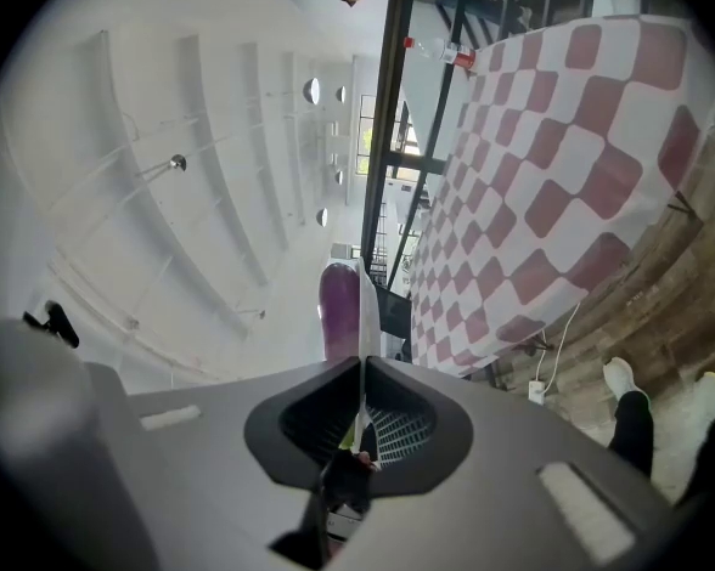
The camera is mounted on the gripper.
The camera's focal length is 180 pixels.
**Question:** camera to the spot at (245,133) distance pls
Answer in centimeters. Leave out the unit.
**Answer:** 268.8

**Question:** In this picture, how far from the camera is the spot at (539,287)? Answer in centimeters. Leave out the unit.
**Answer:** 21.2

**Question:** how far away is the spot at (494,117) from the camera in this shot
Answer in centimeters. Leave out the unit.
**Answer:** 26.9

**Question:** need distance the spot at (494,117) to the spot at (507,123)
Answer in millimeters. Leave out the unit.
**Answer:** 66

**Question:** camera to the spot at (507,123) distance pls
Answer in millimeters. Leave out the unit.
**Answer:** 234

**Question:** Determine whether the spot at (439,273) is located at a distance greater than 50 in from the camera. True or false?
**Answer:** False.

